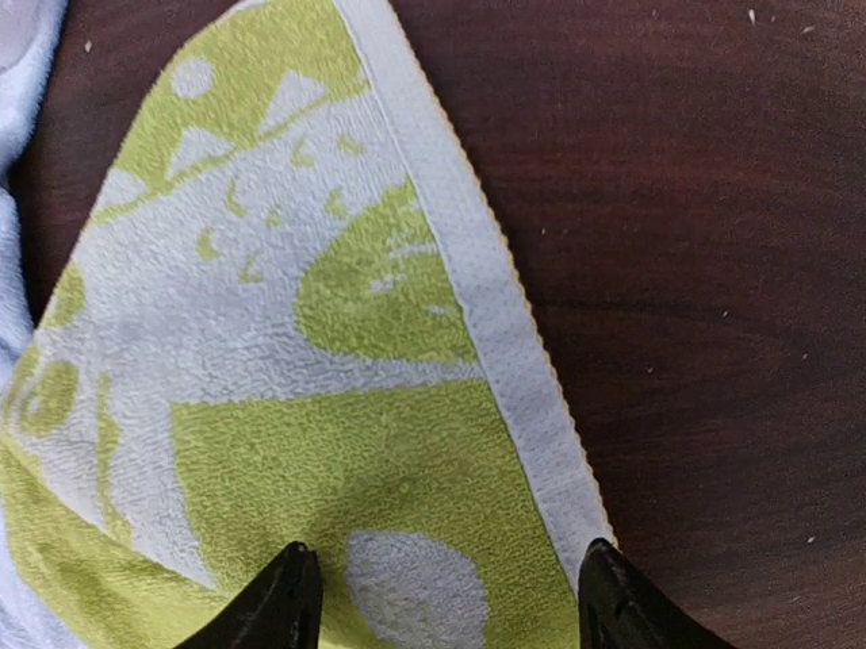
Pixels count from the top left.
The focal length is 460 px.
how much further does the gripper need to advance to be level with the towel located at [287, 348] 3.1 cm
Determine the left-right offset of the towel located at [287, 348] from the fingertips. 3.8 cm to the left
Please tell me how far I should go up or down in the gripper's own frame to center on the towel located at [287, 348]. 3.9 cm up
